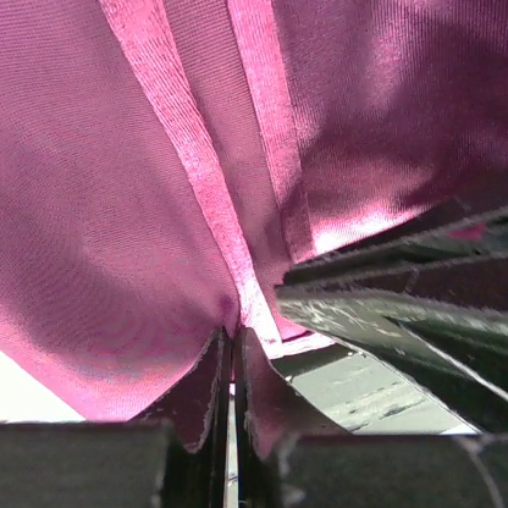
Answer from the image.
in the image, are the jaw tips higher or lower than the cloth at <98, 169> The jaw tips are lower in the image.
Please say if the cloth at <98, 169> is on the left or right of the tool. Should be left.
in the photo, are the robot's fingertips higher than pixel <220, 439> Yes.
